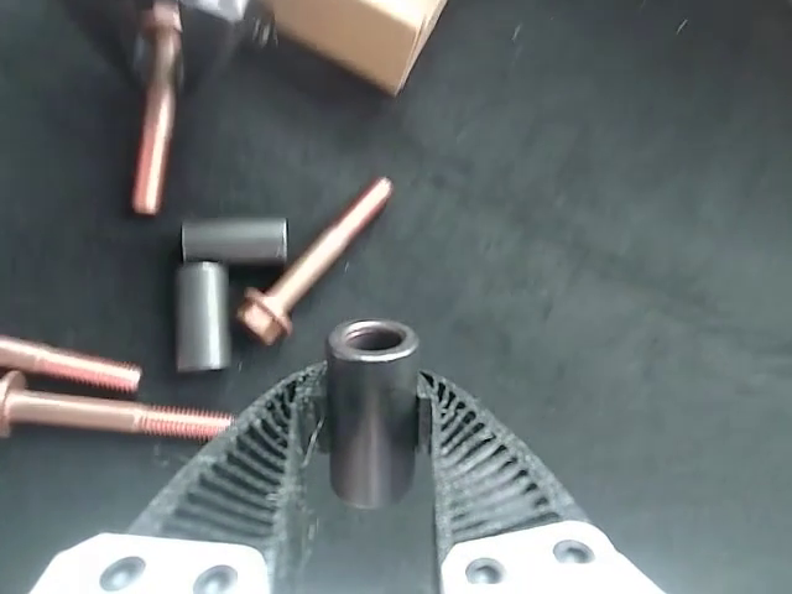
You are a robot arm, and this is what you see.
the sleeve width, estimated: 1.9 centimeters.
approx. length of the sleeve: 4.1 centimeters.
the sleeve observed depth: 11.5 centimeters.
